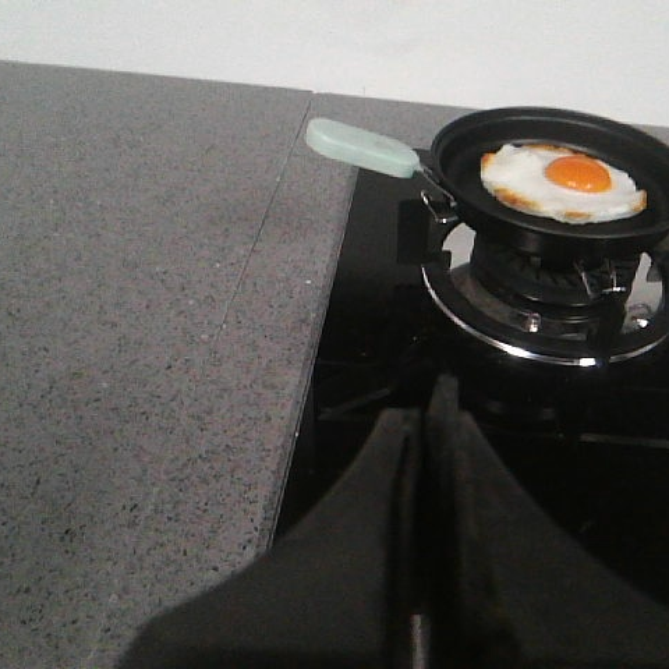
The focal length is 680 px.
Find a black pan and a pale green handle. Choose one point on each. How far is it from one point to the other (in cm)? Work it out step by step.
Black pan: at (563, 126), depth ≈ 48.0 cm
Pale green handle: at (360, 147), depth ≈ 36.6 cm
Difference across the image ≈ 13.7 cm
Depth difference = 48.0 - 36.6 = 11.4 cm
Total distance = sqrt(difference across the image^2 + depth difference^2) = sqrt(13.7^2 + 11.4^2) = 17.8 cm
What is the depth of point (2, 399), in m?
0.36
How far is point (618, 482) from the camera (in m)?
0.35
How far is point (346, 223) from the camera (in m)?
0.50
